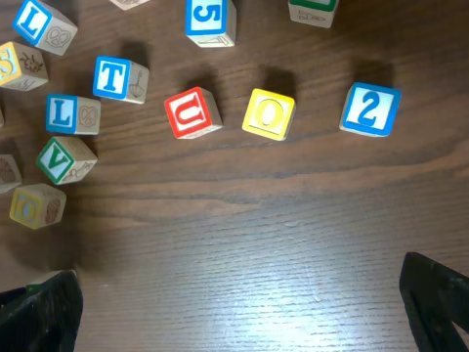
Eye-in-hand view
Query: Relative to my fingertips, how far to the side is the yellow block at pixel 271,107?
Result: right 1.1 inches
Query: how much distance between gripper fingers and the yellow-topped cube at pixel 15,60
Result: 11.0 inches
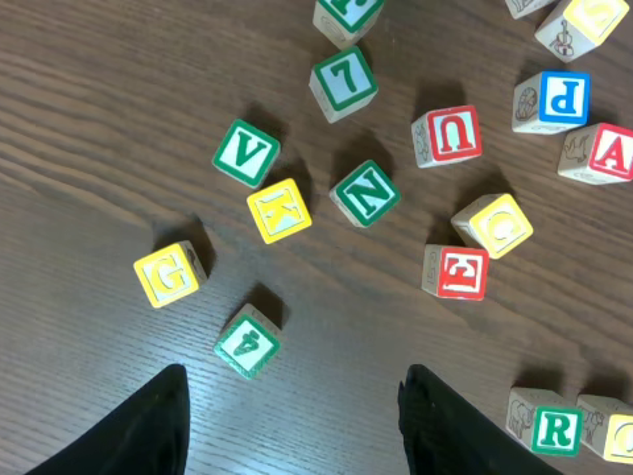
Query: Relative to my fingertips, how far to the side is the yellow block at pixel 276,203?
Result: left 0.3 inches
Query: how much distance between gripper fingers and the green-framed cube at pixel 249,151
Result: 6.9 inches
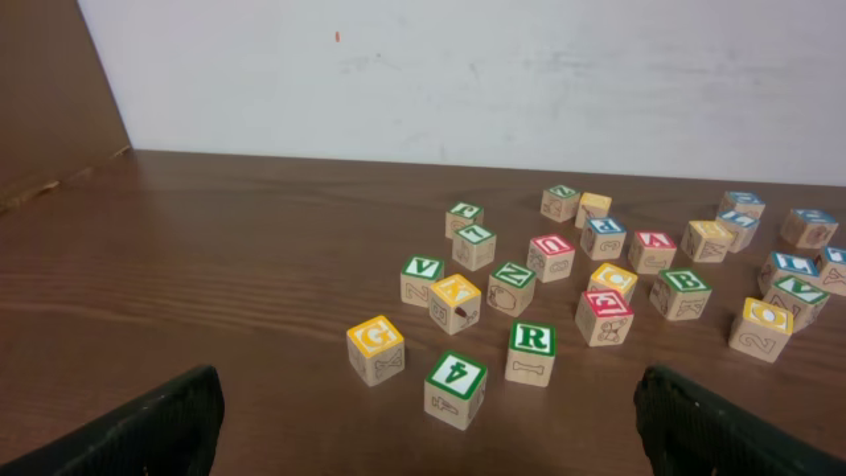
Query: Relative to my fingertips, how far to the side is the yellow block at pixel 374,336?
Result: left 1.4 inches
